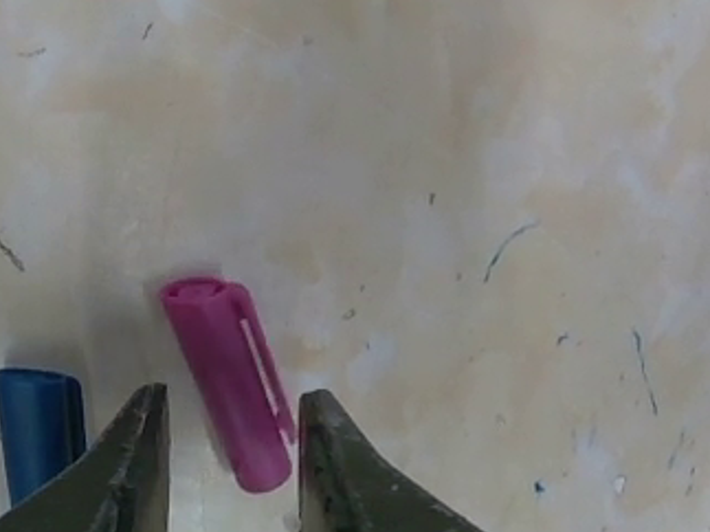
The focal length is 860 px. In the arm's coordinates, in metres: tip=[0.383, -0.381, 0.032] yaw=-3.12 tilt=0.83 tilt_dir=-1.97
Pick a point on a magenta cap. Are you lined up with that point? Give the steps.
Magenta cap: at (209, 311)
Spot straight below the gripper: (224, 404)
Gap right in the image ≈ -0.004 m
Gap up in the image ≈ 0.018 m
Image right, in the arm's axes = (cos(yaw), sin(yaw)) = (cos(-3.12), sin(-3.12)) = (-1.000, -0.022)
Image up, in the arm's axes = (-sin(yaw), cos(yaw)) = (0.022, -1.000)
Move = gap right × image right + gap up × image up = -0.004 × (-1.000, -0.022) + 0.018 × (0.022, -1.000) = (0.004, -0.018) m
Target = tip + move = (0.383, -0.381) + (0.004, -0.018) = (0.387, -0.399) m
Distance to move = √(0.004² + (-0.018)²) = 0.018 m
Lined up (within 0.02 m)? 0.018 < 0.02, so yes
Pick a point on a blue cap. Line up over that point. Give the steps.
Blue cap: at (38, 401)
Spot straight below the gripper: (224, 404)
Gap right in the image ≈ -0.034 m
Gap up in the image ≈ 0.005 m
Image right, in the arm's axes = (cos(yaw), sin(yaw)) = (cos(-3.12), sin(-3.12)) = (-1.000, -0.022)
Image up, in the arm's axes = (-sin(yaw), cos(yaw)) = (0.022, -1.000)
Move = gap right × image right + gap up × image up = -0.034 × (-1.000, -0.022) + 0.005 × (0.022, -1.000) = (0.034, -0.004) m
Target = tip + move = (0.383, -0.381) + (0.034, -0.004) = (0.417, -0.385) m
Distance to move = √(0.034² + (-0.004)²) = 0.034 m
Lined up before moving (within 0.02 m)? 0.034 ≥ 0.02, so no
